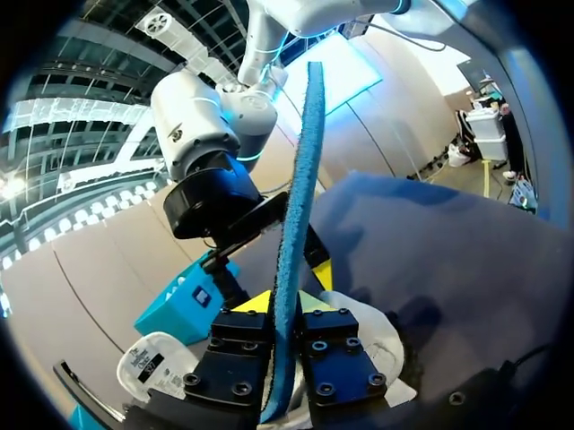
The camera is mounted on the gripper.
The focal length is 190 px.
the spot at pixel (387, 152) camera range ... 6.0 feet
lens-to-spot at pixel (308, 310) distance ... 0.3 feet
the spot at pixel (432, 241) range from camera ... 0.7 feet
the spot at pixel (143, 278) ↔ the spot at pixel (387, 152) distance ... 9.9 feet
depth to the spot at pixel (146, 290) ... 4.9 feet
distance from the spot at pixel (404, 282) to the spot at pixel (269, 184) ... 7.2 feet
